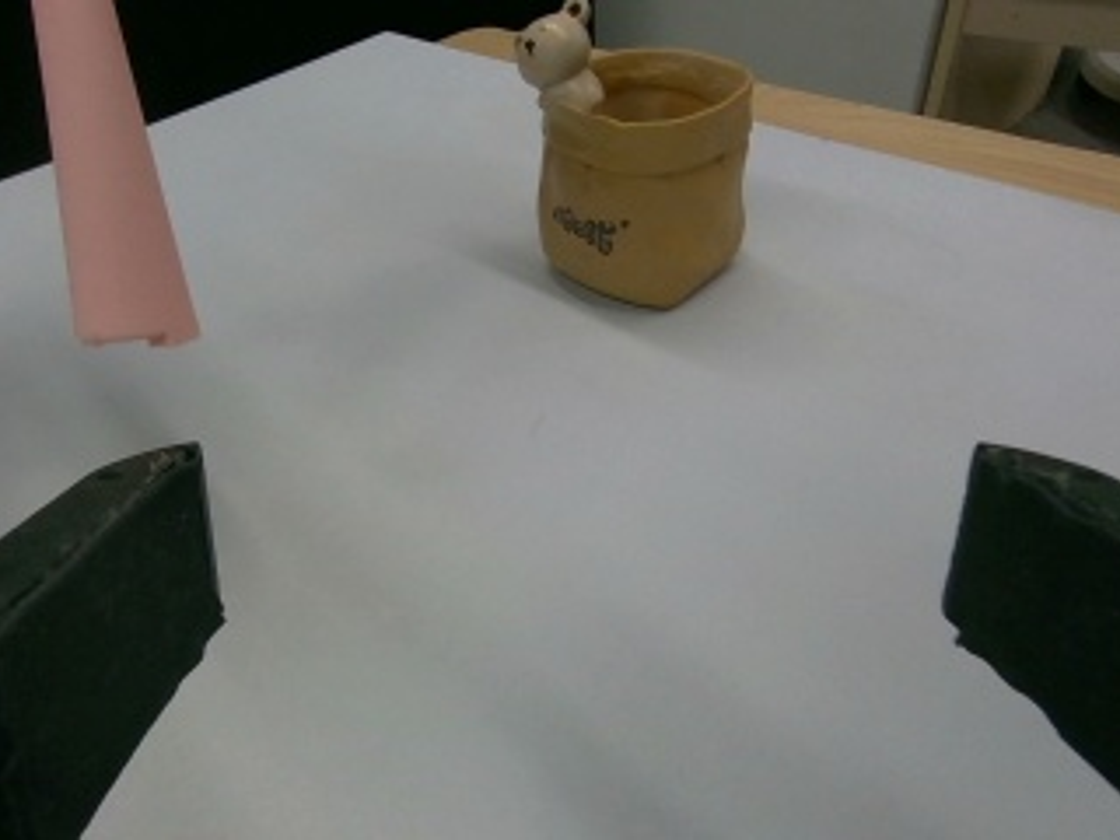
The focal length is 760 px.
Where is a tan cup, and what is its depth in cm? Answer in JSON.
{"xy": [642, 159], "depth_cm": 26.2}
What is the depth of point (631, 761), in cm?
17.7
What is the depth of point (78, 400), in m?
0.314
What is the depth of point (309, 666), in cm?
20.7
